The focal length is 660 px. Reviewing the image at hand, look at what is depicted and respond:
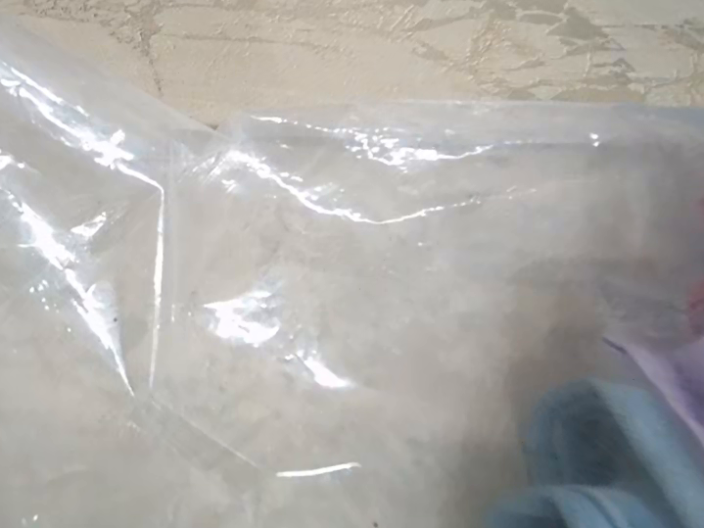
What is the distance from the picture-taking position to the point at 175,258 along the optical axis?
0.21m

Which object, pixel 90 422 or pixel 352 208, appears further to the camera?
pixel 352 208

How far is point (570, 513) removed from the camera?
0.16 metres

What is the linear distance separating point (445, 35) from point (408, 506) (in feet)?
0.74

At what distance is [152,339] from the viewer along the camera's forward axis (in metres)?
0.19

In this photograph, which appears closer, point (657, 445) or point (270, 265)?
point (657, 445)

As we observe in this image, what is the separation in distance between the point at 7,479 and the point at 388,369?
0.381 ft

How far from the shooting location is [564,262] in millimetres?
264

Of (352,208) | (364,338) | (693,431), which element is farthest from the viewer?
(352,208)

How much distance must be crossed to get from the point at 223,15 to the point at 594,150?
0.17m

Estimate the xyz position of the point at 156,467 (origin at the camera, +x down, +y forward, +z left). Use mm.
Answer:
(52, 174, 52)

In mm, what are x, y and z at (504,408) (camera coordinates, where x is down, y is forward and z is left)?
(39, 220, -41)

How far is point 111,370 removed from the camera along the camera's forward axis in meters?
0.18

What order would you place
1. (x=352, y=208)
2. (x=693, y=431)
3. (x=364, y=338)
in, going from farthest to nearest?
(x=352, y=208) > (x=364, y=338) > (x=693, y=431)

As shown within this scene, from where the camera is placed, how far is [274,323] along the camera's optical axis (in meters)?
0.21

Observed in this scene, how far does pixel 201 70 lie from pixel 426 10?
0.13m

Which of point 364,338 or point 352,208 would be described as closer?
point 364,338

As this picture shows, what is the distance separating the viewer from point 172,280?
205 mm

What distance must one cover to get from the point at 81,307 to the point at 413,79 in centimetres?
18.5

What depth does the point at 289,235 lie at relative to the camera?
0.23 metres

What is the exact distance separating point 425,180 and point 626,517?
13.9 centimetres

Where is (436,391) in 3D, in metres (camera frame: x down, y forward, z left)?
(0.035, 0.217, -0.022)

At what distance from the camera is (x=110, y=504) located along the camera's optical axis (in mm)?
163
